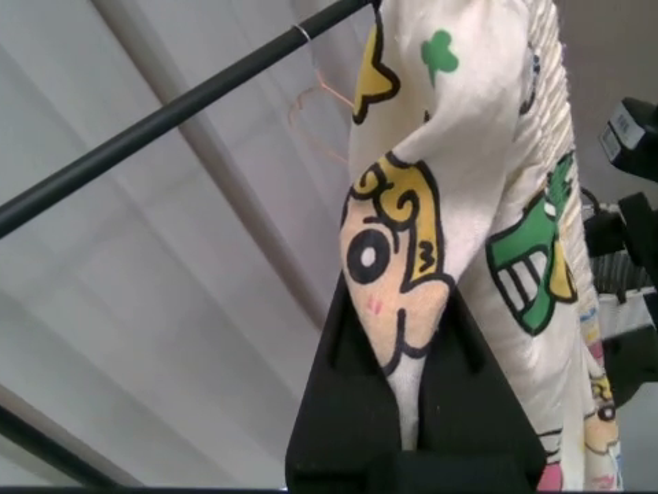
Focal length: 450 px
The distance between the lens and point 107,401 is 94 centimeters.
Point 125,391 appears at a camera distance of 96 centimeters.
A straight line from point 125,391 to point 22,360 would be 21 centimeters long.
